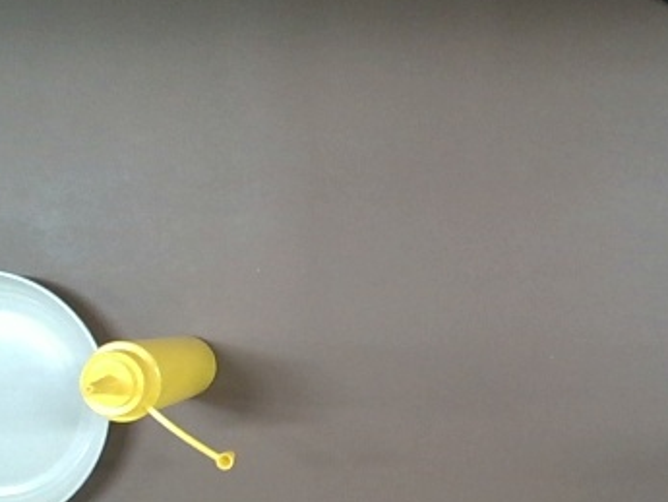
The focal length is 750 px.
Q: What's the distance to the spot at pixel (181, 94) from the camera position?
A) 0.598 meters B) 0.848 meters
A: A
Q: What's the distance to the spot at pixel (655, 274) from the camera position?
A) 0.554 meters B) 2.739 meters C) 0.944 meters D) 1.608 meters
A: A
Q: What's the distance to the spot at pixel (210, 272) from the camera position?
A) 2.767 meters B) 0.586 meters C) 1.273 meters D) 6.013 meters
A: B
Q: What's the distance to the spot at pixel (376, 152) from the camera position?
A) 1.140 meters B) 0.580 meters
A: B
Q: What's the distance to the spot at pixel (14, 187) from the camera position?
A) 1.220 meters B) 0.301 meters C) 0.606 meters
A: C
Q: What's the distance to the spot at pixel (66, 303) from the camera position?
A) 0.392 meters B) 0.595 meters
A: B
